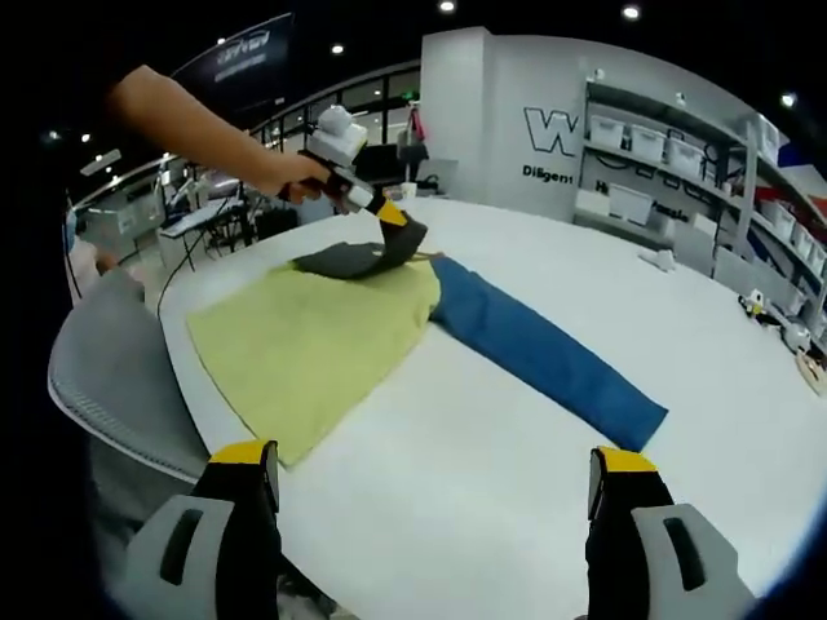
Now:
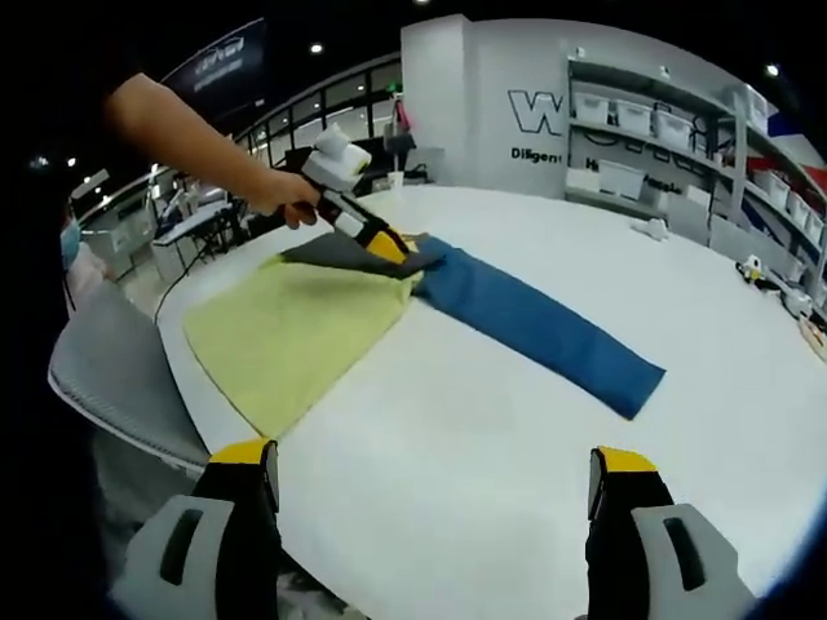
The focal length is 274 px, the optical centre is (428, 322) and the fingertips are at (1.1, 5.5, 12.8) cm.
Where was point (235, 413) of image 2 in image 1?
[245, 429]
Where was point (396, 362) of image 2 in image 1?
[413, 391]
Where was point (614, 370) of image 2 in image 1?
[621, 408]
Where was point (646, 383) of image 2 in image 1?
[650, 422]
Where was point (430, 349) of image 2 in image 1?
[447, 379]
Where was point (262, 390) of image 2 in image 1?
[274, 410]
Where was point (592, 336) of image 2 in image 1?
[600, 372]
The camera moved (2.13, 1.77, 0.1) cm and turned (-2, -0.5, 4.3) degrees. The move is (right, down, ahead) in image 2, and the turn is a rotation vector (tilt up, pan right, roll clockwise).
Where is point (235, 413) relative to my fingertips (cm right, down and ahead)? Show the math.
Same point in image 1: (245, 429)
Lens distortion: too large to triangulate
Estimated depth ≈ 19.5 cm
Right of the camera ≈ -17.7 cm
Down from the camera ≈ 8.3 cm
Offset = (right, down, depth) − fingertips = (-17.7, 8.3, 19.5) − (1.1, 5.5, 12.8) = (-18.8, 2.8, 6.7) cm
If I closed now, would that point be between the fingertips? no
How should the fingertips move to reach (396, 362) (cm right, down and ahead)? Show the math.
Same point in image 1: (413, 391)
Lens distortion: small
Without the rotation = (413, 391) rotated by (2, 0.5, -4.3) degrees = (420, 382)
Parallax in x = 420 − 396 = 24 px
Pixels from centre = 420 − 428 = -8 px
Depth = (focal length × move right − pixels from centre × move ahead) / parallax = (274 × 2.13 − (-8) × 0.1) / 24 = (583.62 − (-0.8)) / 24 = 584.42 / 24 = 24.4 cm
Right of the camera = (x − centre x) × depth / focal length = (396 − 428) × 24.4 / 274 = -2.8 cm
Down from the camera = (y − centre y) × depth / focal length = (362 − 322) × 24.4 / 274 = 3.6 cm
Offset = (right, down, depth) − fingertips = (-2.8, 3.6, 24.4) − (1.1, 5.5, 12.8) = (-3.9, -1.9, 11.6) cm
If I closed now, would that point be between the fingertips? no
